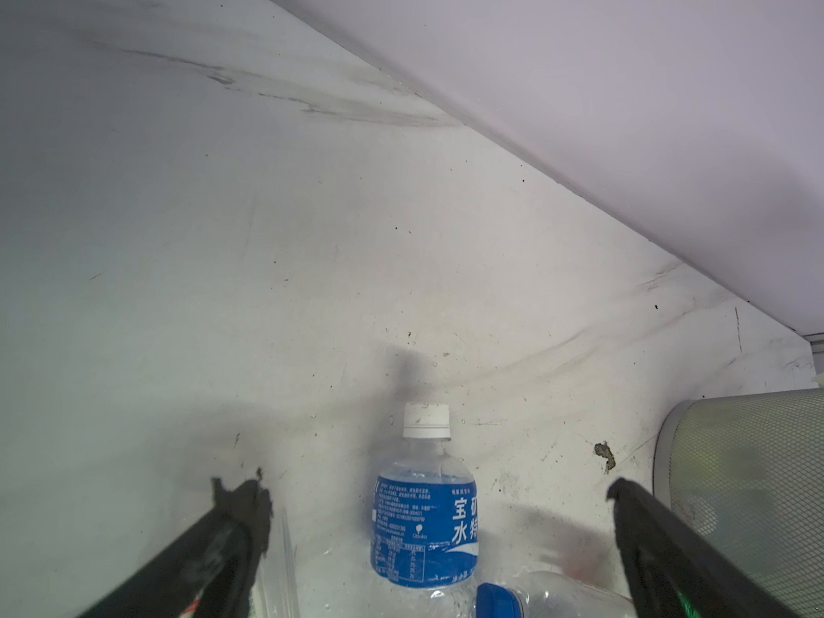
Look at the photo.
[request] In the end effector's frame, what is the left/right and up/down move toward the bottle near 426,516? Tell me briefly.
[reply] I'd say 0.010 m left and 0.093 m down.
